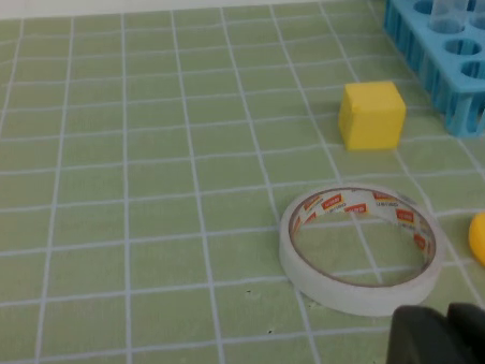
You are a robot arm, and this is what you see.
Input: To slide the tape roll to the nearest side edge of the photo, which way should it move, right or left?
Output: right
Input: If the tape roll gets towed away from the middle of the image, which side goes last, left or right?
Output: left
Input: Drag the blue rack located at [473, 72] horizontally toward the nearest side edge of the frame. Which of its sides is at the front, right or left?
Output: right
